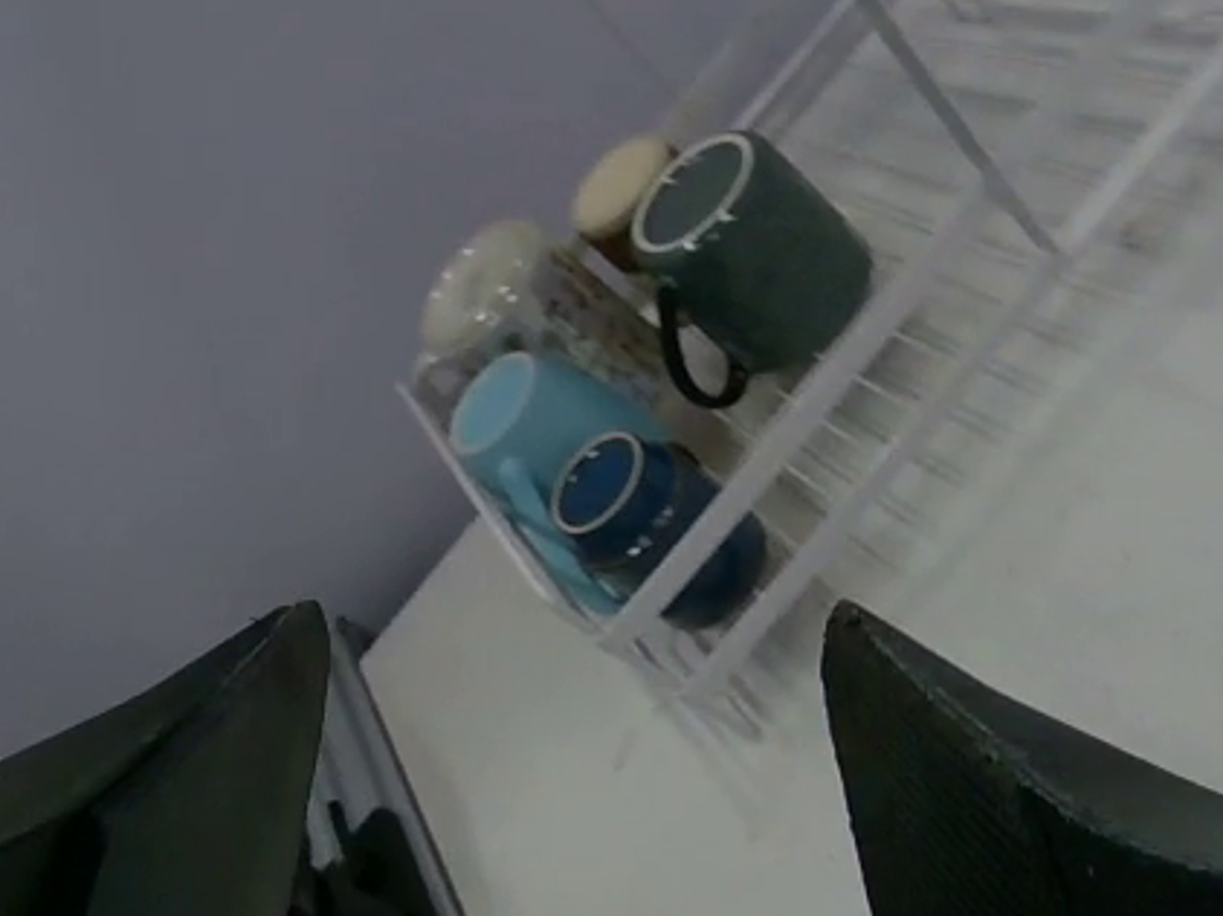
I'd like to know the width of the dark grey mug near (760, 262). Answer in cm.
Roughly 9.0 cm.
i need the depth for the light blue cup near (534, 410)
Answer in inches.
Somewhere near 20.2 in.
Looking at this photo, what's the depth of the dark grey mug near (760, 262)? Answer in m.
Approximately 0.520 m.
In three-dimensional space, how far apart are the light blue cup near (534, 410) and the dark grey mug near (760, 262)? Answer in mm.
123 mm
